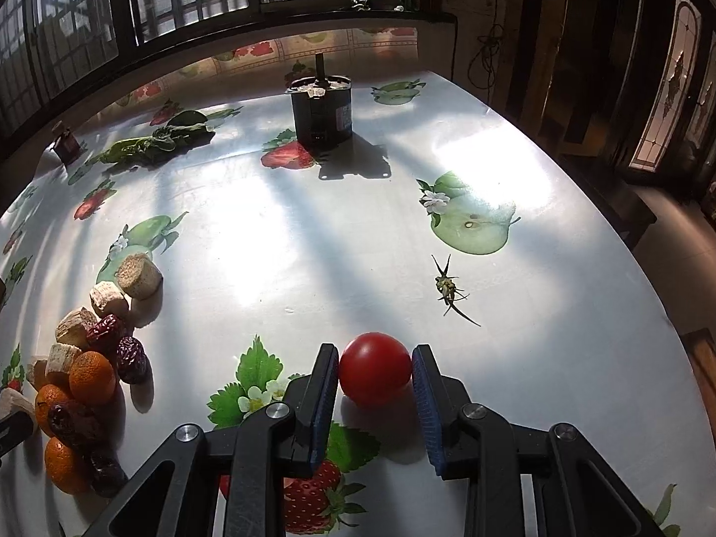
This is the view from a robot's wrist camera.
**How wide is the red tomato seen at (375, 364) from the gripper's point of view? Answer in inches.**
1.1 inches

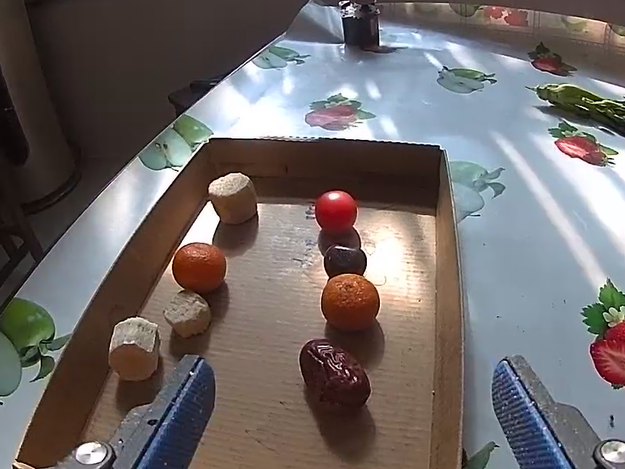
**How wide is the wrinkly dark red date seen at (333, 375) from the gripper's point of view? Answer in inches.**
1.1 inches

